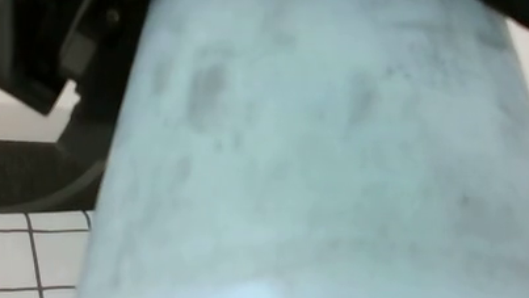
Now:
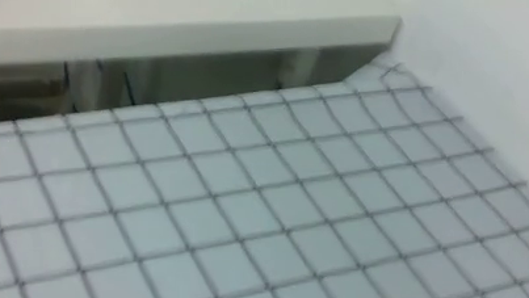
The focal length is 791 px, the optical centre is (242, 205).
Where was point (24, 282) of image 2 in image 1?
out of view
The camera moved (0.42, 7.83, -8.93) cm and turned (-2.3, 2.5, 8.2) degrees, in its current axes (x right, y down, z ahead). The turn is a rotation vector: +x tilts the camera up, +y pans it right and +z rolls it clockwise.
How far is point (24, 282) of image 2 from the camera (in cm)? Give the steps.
In image 1: out of view, so can't triangulate
Estimated depth ≈ 50.8 cm
